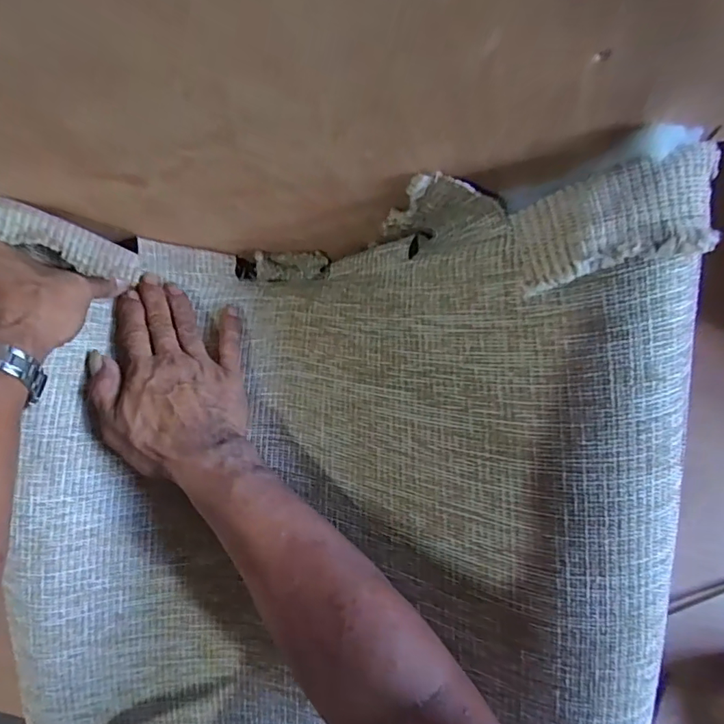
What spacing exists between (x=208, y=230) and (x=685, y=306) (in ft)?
1.10

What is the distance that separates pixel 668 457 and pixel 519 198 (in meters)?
0.18

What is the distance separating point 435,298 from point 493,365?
68mm

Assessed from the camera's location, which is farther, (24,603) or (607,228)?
(24,603)

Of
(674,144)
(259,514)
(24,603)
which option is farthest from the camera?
(24,603)

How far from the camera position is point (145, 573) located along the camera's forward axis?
1.174ft

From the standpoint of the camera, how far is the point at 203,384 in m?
0.36

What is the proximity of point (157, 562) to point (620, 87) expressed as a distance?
0.42 meters

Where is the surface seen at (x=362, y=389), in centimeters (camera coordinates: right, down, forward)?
(-0.1, 2.4, 36.7)

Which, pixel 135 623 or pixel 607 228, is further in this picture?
pixel 135 623

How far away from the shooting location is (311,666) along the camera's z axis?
269 millimetres

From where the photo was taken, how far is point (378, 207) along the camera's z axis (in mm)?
348

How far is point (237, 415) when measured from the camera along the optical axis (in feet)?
1.21

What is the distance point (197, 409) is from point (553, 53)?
0.29 m

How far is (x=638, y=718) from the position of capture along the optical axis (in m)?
0.26

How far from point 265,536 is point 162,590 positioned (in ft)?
0.46

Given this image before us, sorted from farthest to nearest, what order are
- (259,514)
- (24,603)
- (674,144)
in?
1. (24,603)
2. (259,514)
3. (674,144)

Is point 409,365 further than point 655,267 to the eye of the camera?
Yes

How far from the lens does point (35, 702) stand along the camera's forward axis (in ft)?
1.09

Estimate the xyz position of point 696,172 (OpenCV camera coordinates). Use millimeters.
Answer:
(166, -91, 262)

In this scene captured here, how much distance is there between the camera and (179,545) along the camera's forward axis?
36.6cm

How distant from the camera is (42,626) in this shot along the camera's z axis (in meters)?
0.33

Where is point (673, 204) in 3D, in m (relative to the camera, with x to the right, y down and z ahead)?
(0.154, -0.075, 0.259)
